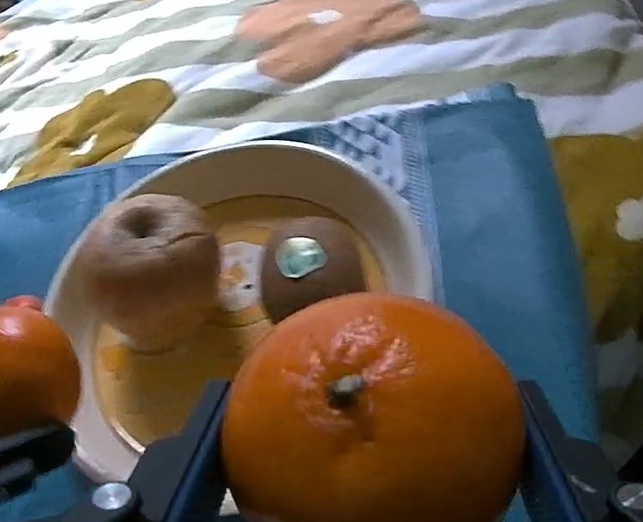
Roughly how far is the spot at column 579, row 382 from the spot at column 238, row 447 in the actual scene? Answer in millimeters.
approximately 173 mm
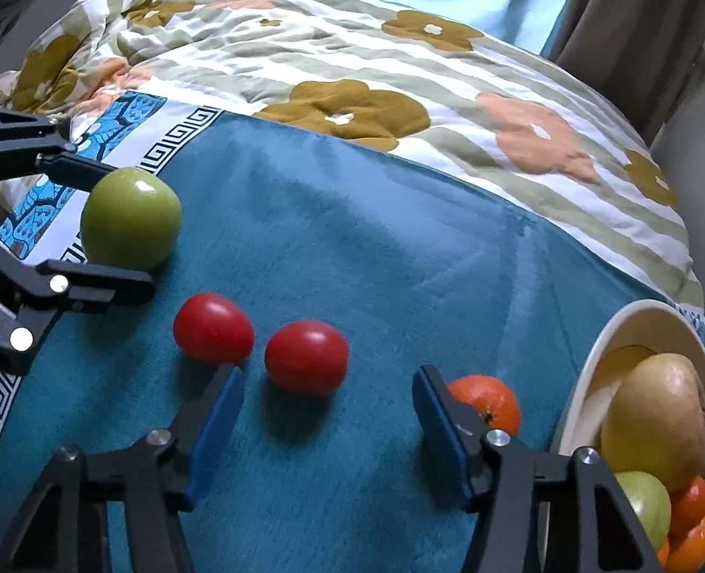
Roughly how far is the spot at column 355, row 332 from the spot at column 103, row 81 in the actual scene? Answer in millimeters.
approximately 916 mm
